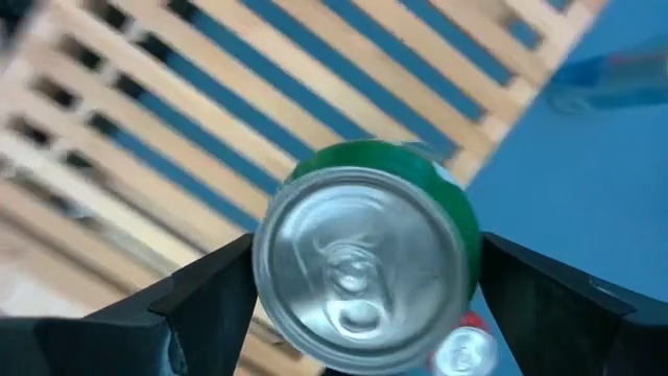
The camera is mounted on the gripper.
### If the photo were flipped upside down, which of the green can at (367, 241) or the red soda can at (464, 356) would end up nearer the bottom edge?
the green can

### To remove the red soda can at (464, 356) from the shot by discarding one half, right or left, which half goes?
right

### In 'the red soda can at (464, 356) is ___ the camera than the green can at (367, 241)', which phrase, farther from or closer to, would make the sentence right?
farther from

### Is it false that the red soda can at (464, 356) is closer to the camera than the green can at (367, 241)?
yes

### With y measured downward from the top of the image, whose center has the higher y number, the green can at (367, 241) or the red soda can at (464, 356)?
the red soda can

